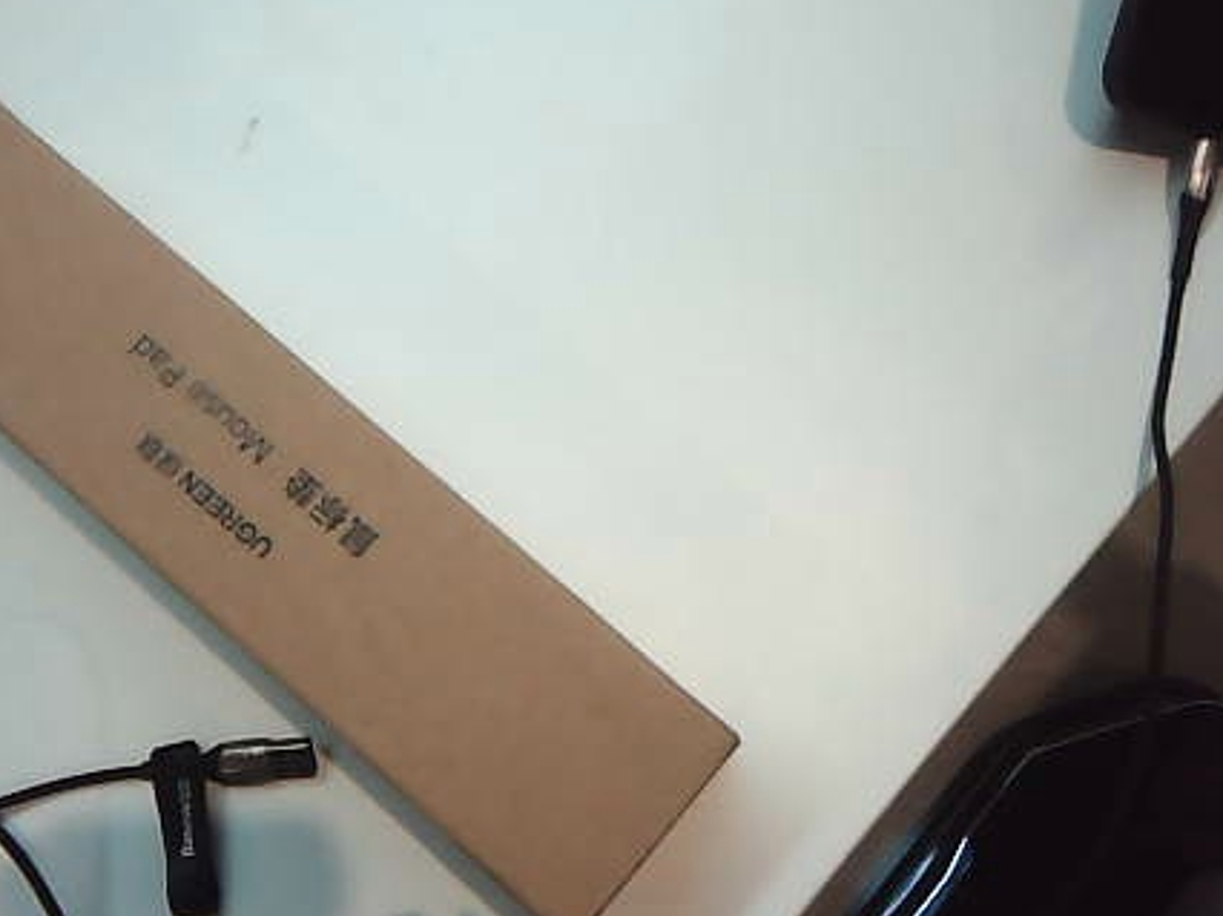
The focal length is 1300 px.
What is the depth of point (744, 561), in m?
0.40
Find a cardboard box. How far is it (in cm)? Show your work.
Pixel: (239, 475)
Endpoints: (171, 584), (337, 393)
Apparent size = √((337 - 171)² + (584 - 393)²) = 253 px
True size ≈ 6.5 cm
Distance from the camera = focal length · true size / apparent size = 1300 · 6.5 / 253 = 33.4 cm
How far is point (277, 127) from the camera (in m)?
0.44
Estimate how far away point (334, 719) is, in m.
0.33
